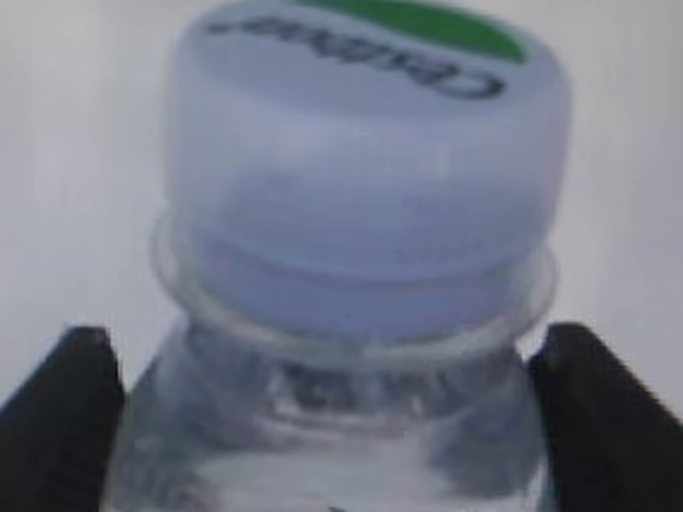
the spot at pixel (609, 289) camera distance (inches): 9
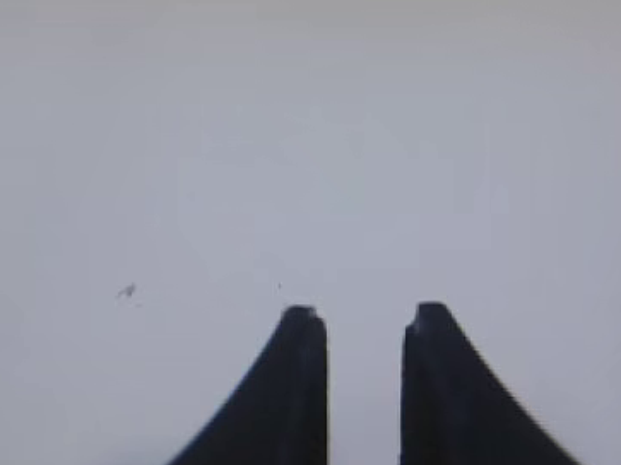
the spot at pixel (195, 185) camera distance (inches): 16
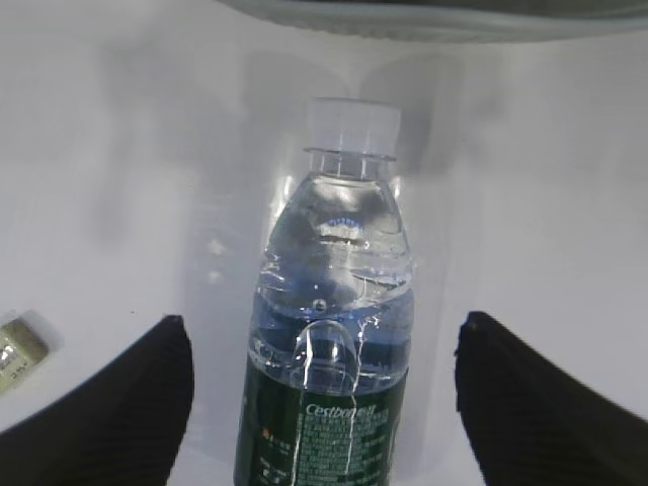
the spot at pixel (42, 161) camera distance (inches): 8
